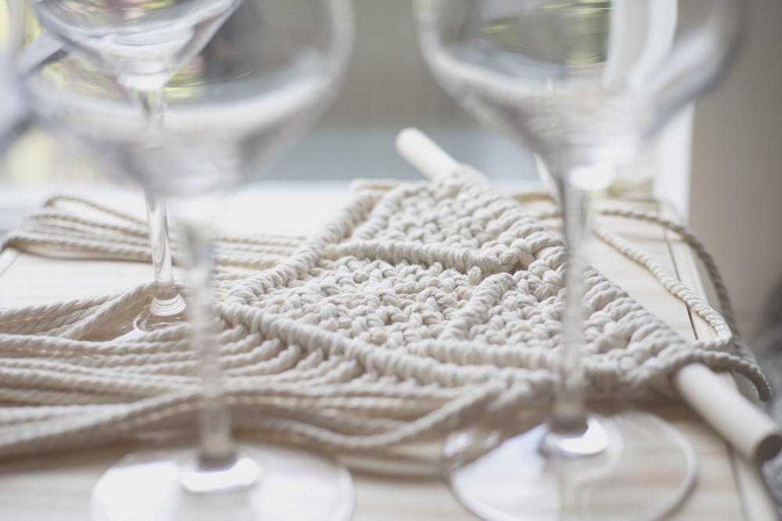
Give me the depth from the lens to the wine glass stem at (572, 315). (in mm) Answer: 491 millimeters from the camera.
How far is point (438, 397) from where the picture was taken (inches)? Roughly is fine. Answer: I'd estimate 20 inches.
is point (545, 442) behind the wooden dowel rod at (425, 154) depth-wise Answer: no
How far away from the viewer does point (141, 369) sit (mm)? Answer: The depth is 538 millimeters.
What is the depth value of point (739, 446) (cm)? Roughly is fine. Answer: Point (739, 446) sits about 49 centimeters away.
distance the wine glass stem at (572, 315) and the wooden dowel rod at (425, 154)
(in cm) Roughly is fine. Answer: ~25 centimeters
